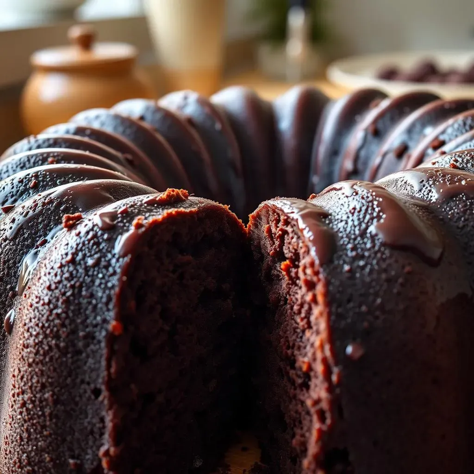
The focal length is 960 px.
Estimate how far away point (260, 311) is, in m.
0.629
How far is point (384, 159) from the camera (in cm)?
74.1
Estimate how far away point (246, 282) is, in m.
0.634
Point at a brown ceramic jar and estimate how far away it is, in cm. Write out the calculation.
Location: (80, 79)
Edge pixels: (21, 100), (135, 59)
Size in pixels = √((135 - 21)² + (100 - 59)²) = 121 px
True size ≈ 11.5 cm
Distance from the camera = focal length · true size / size in pixels = 960 · 11.5 / 121 = 91.2 cm
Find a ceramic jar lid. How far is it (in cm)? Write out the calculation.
Location: (84, 53)
Edge pixels: (32, 56), (137, 50)
Size in pixels = √((137 - 32)² + (56 - 50)²) = 105 px
True size ≈ 10.0 cm
Distance from the camera = focal length · true size / size in pixels = 960 · 10.0 / 105 = 91.4 cm
